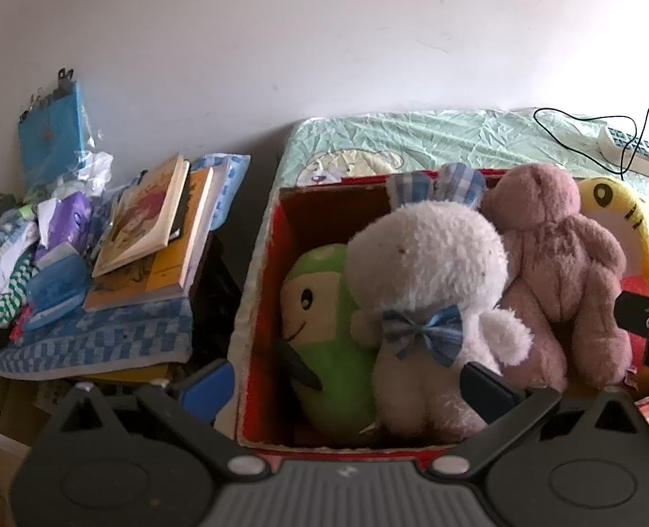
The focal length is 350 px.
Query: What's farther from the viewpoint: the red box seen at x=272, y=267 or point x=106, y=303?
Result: point x=106, y=303
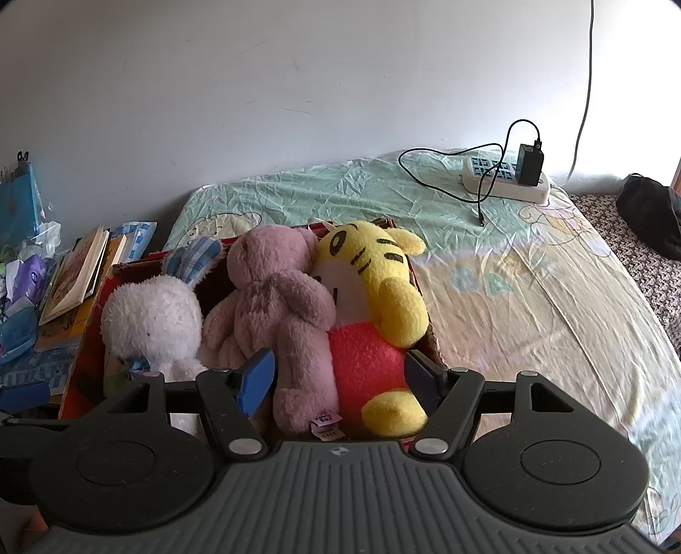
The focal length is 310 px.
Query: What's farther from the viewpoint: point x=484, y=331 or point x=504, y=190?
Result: point x=504, y=190
